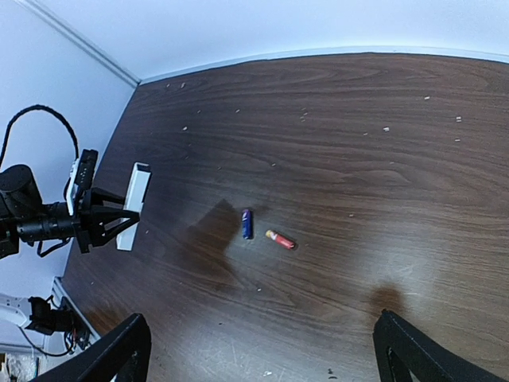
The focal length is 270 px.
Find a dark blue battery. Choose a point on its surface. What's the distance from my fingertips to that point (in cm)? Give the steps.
Where the fingertips would meet: pixel (262, 333), depth ≈ 9.2 cm
Dark blue battery: pixel (246, 214), depth ≈ 40.6 cm
Forward = object depth − fingertip depth = 40.6 − 9.2 = 31.4 cm
Right of the fingertips ≈ -1.9 cm
Down from the fingertips ≈ -1.7 cm
Total distance = √(forward² + right² + down²) = √(31.4² + (-1.9)² + (-1.7)²) = 31.5 cm
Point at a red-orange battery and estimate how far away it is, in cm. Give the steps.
Pixel: (278, 238)
Edge pixels: (266, 231), (294, 247)
Size in pixels = √((294 − 266)² + (247 − 231)²) = 32 px
Physical size ≈ 4.6 cm
Distance = focal length × physical size / size in pixels = 270 × 4.6 / 32 = 38.8 cm
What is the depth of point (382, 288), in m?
0.287
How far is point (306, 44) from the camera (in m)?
0.478
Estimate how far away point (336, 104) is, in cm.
40.7
